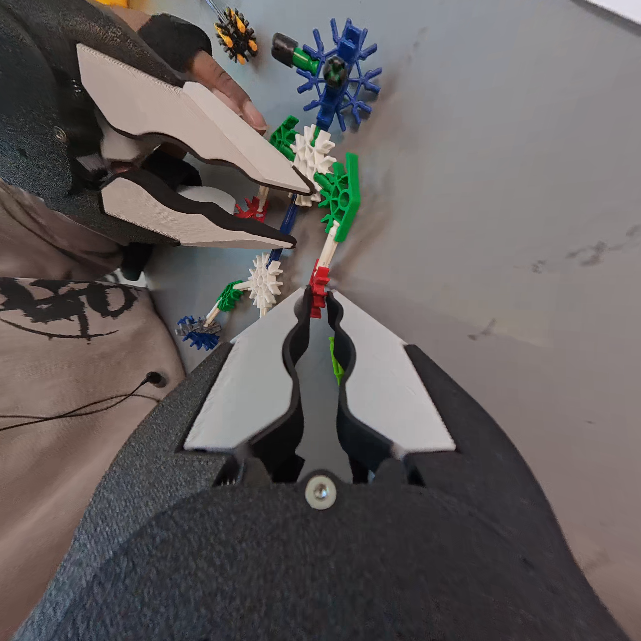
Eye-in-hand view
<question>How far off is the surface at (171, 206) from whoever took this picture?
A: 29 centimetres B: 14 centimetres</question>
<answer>B</answer>
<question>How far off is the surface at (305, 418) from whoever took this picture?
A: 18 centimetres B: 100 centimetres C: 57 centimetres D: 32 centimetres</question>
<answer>A</answer>
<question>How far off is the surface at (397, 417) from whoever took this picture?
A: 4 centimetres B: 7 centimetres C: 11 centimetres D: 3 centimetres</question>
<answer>B</answer>
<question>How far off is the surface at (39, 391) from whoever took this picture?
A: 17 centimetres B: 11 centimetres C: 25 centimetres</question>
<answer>C</answer>
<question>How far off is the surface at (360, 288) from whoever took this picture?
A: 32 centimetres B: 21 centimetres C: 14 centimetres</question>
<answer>C</answer>
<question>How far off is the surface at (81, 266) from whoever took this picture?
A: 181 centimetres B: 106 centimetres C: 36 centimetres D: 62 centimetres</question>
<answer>C</answer>
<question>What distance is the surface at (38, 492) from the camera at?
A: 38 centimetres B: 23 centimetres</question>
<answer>B</answer>
